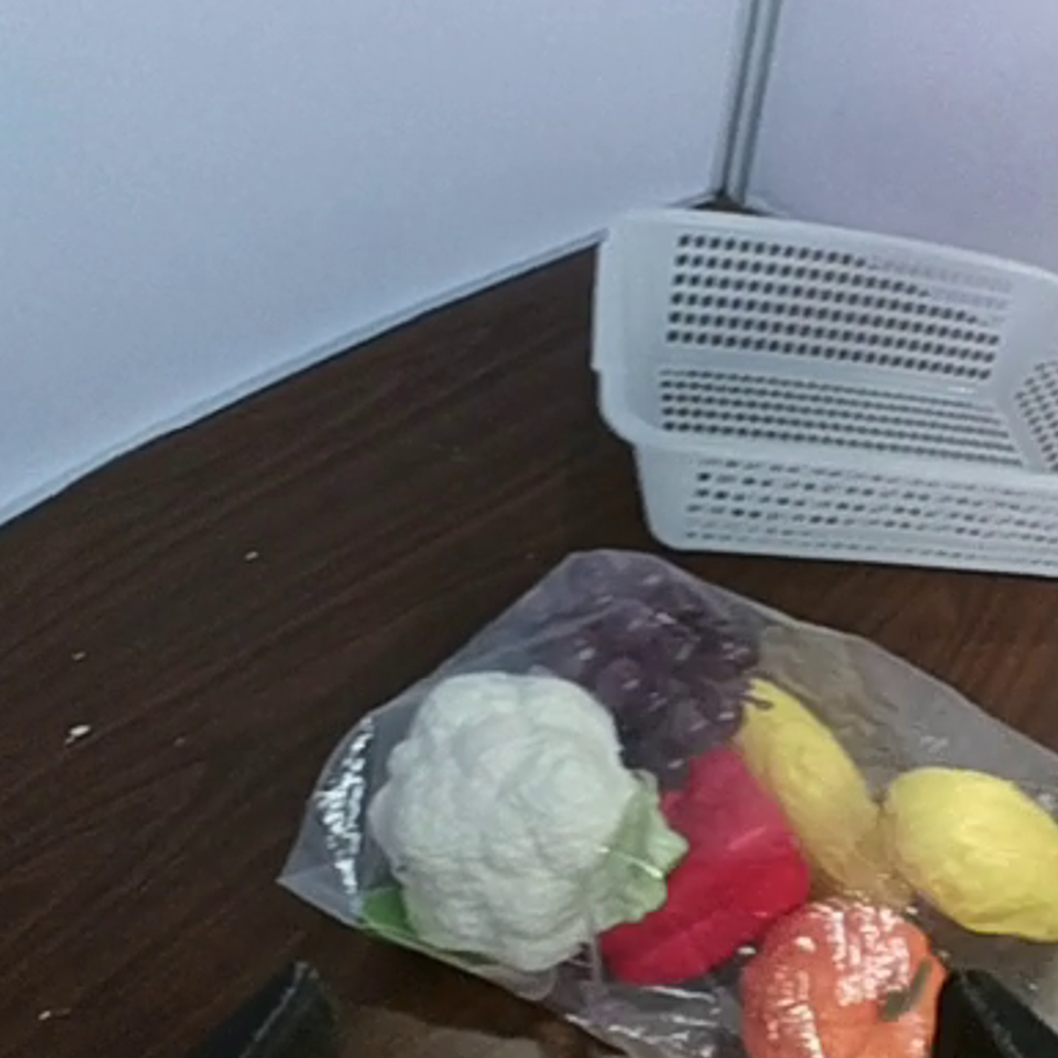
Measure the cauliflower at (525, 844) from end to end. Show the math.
Physical size ≈ 10.0 cm
Edge pixels: (436, 688), (582, 943)
Size in the image = √((582 − 436)² + (943 − 688)²) = 294 px
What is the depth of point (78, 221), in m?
0.450
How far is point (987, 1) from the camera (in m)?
0.655
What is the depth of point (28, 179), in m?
0.411
